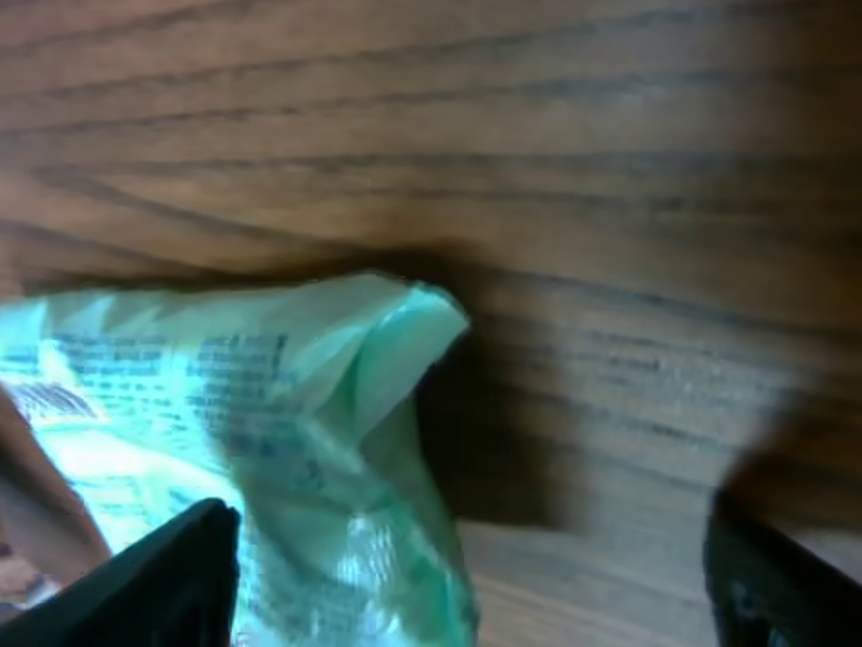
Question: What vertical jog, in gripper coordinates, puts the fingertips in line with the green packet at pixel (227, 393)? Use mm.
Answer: In the tool frame, the vertical correction needed to align with the green packet at pixel (227, 393) is 23 mm up.

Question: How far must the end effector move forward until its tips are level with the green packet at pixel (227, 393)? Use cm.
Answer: The gripper's remaining advance to be level with the green packet at pixel (227, 393) is 0.5 cm.

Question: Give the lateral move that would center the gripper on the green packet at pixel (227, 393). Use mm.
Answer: I need to move sideways to line up with the green packet at pixel (227, 393), and the move is 40 mm to the left.

